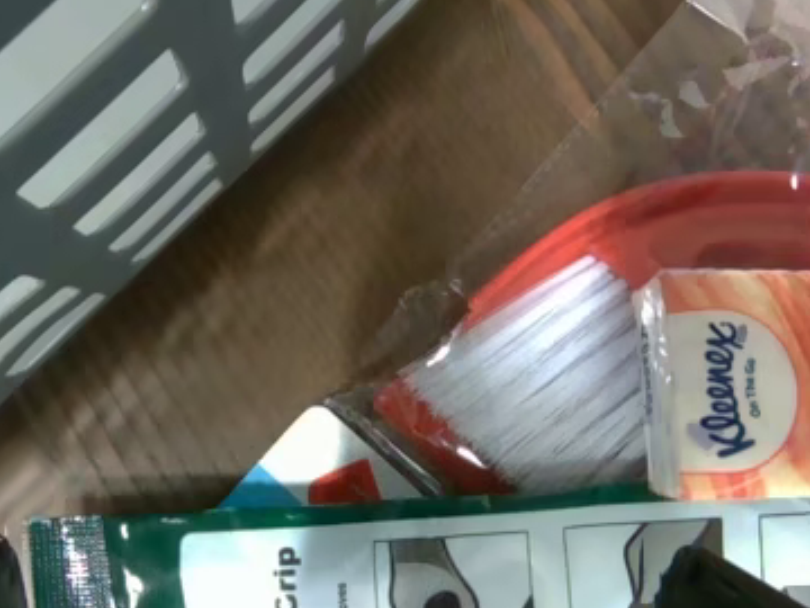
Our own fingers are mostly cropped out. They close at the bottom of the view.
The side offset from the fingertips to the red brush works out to 5.0 cm right.
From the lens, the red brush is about 20.4 cm away.
